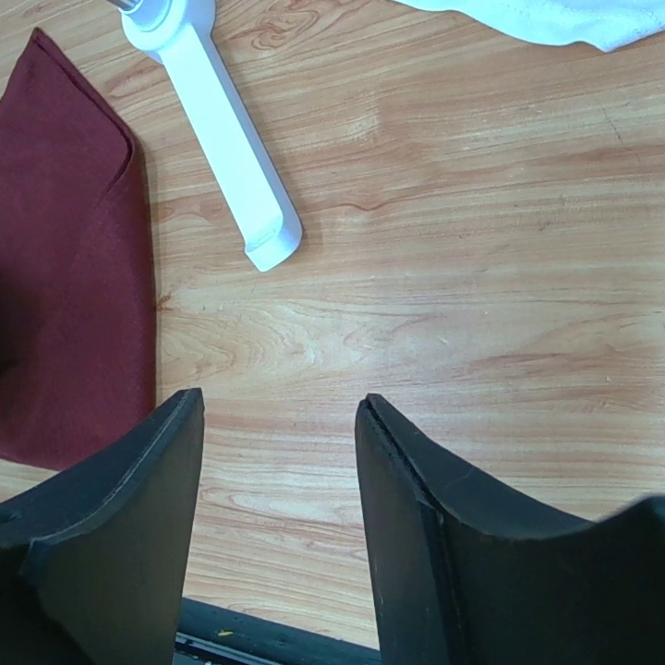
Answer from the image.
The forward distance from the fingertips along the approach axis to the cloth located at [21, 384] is 0.196 m.
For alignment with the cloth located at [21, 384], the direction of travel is left.
